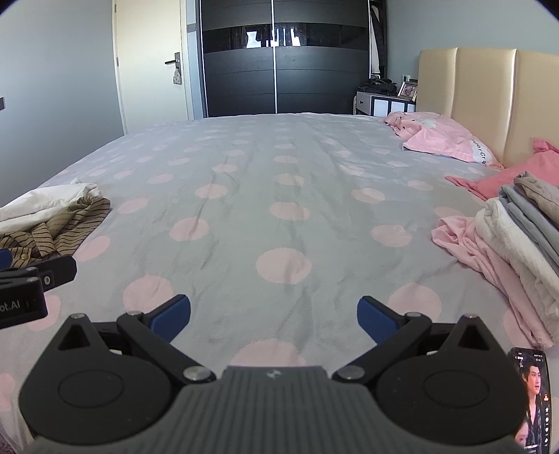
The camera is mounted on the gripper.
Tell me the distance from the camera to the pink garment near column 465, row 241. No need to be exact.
It's roughly 351 millimetres from the lens.
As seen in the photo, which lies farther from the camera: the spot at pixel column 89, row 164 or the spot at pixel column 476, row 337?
The spot at pixel column 89, row 164, by depth.
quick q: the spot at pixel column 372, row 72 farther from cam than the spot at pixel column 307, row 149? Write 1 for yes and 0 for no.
1
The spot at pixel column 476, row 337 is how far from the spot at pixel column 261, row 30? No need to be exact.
About 2666 millimetres, straight-line.
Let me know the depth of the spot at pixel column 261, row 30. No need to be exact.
About 1886 millimetres.
